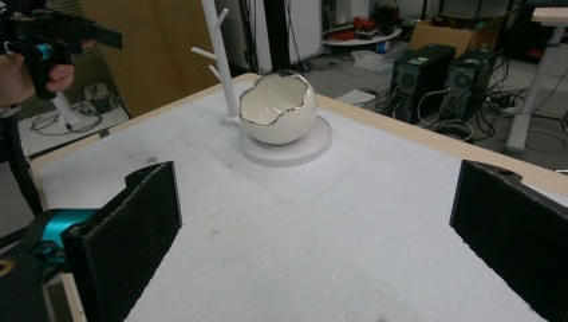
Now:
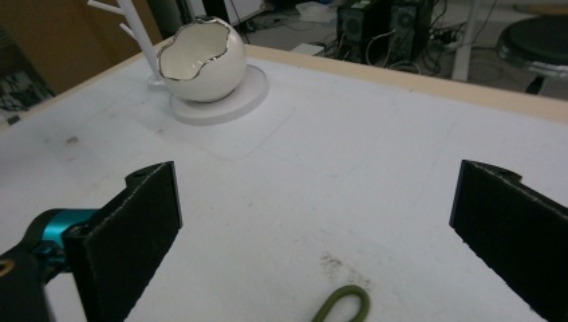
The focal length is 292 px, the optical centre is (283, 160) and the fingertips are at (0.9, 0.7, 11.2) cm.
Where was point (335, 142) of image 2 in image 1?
[394, 205]
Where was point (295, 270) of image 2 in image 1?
out of view
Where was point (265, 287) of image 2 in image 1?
out of view
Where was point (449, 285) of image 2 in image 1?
out of view
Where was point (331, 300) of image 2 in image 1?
out of view
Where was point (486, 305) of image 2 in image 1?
out of view
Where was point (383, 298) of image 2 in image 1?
out of view
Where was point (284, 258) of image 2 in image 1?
[340, 312]
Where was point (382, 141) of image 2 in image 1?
[441, 212]
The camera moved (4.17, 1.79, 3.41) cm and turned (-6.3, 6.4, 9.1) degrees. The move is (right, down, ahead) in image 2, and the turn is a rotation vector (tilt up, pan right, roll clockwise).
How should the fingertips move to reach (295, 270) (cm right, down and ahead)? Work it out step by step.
In image 1: out of view, so can't triangulate
Estimated depth ≈ 25.5 cm
Right of the camera = (x − centre x) × depth / focal length = (295 − 283) × 25.5 / 292 = 1.0 cm
Down from the camera = (y − centre y) × depth / focal length = (270 − 160) × 25.5 / 292 = 9.6 cm
From the fingertips = (right, down, depth) − fingertips = (1.0, 9.6, 25.5) − (0.9, 0.7, 11.2) = (0.1, 8.9, 14.3) cm
Would closing now pinch that exact spot? no
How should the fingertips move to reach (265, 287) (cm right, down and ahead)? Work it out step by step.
In image 1: out of view, so can't triangulate
Estimated depth ≈ 24.8 cm
Right of the camera = (x − centre x) × depth / focal length = (265 − 283) × 24.8 / 292 = -1.5 cm
Down from the camera = (y − centre y) × depth / focal length = (287 − 160) × 24.8 / 292 = 10.8 cm
From the fingertips = (right, down, depth) − fingertips = (-1.5, 10.8, 24.8) − (0.9, 0.7, 11.2) = (-2.4, 10.1, 13.6) cm
Would closing now pinch that exact spot? no
